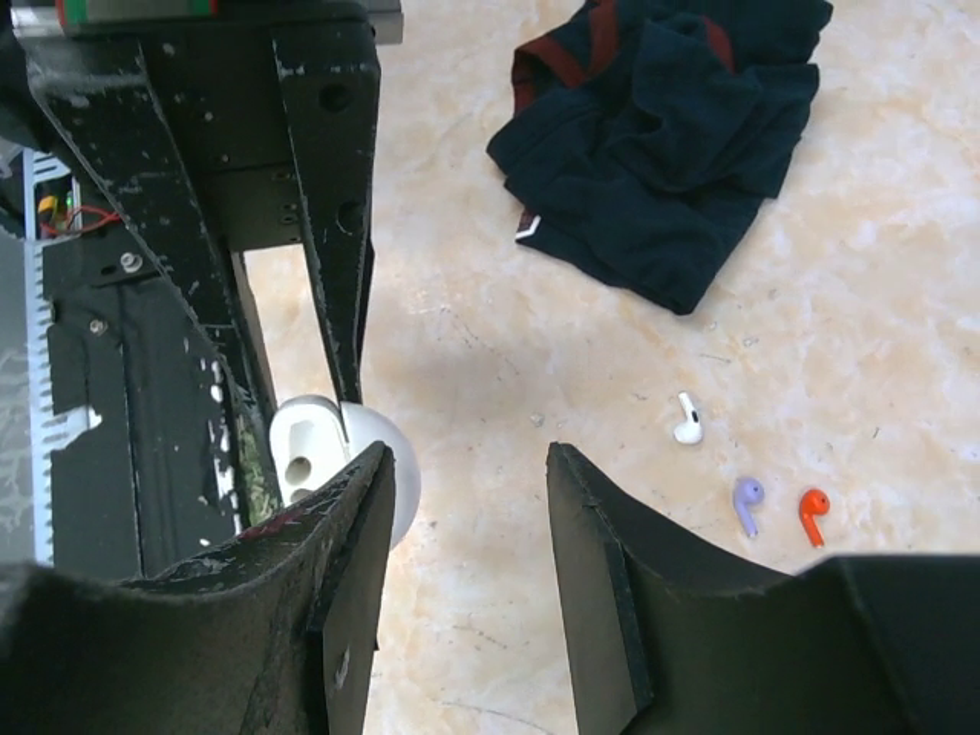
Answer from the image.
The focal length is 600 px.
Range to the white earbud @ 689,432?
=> 362mm or so.
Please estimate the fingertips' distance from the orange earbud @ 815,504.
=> I'd put it at 278mm.
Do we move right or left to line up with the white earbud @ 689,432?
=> right
